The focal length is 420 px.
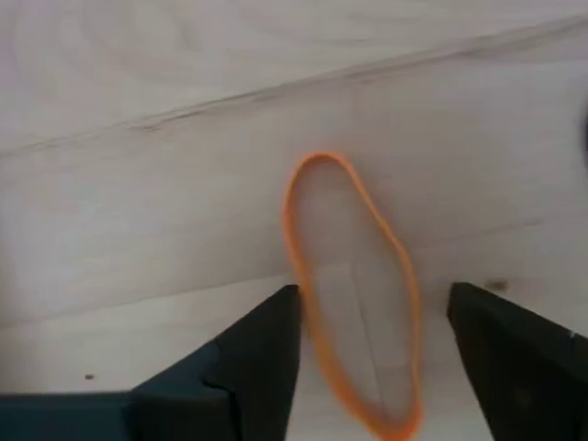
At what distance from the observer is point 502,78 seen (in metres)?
0.09

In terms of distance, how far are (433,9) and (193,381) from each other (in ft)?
0.28

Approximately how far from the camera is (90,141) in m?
0.10

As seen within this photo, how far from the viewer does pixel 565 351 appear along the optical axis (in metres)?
0.06

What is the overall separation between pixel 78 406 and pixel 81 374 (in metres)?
0.09

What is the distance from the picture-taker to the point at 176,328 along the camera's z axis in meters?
0.11

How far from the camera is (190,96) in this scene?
0.328 ft

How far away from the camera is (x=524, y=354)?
6.9 cm

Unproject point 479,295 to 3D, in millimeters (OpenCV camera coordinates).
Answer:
(42, 17, 91)

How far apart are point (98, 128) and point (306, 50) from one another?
0.05m

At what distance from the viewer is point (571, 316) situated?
9.2 centimetres

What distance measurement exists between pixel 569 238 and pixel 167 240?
95 millimetres

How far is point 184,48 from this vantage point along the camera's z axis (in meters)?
0.10

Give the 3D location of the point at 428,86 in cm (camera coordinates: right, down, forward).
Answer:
(3.0, -3.0, 9.1)

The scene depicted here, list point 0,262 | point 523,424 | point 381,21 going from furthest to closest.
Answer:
1. point 0,262
2. point 381,21
3. point 523,424

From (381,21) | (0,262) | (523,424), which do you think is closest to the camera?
(523,424)

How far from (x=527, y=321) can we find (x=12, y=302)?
122 millimetres

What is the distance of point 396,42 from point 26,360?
12.1 centimetres

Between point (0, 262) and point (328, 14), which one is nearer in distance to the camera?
point (328, 14)

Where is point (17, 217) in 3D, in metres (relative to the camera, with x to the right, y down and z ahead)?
(-0.068, -0.001, 0.111)

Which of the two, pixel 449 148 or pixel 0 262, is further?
pixel 0 262

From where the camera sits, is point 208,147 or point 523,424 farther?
point 208,147

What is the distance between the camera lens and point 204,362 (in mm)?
68
